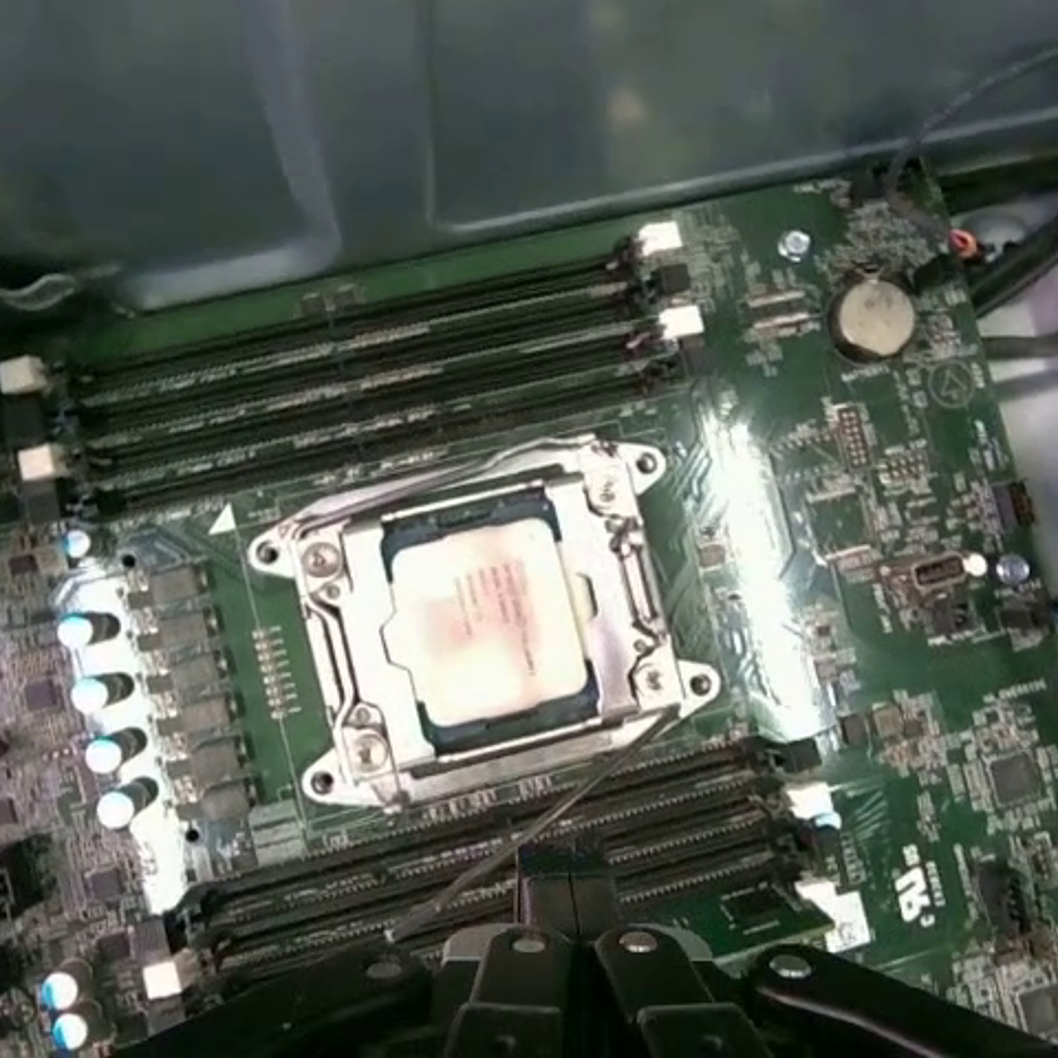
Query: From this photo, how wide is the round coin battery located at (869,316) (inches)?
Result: 0.9 inches
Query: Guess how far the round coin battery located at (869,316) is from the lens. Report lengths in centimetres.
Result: Around 22.0 centimetres.
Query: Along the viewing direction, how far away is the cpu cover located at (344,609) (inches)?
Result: Looks like 8.1 inches.
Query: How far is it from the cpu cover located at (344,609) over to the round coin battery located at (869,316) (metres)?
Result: Looks like 0.149 metres.
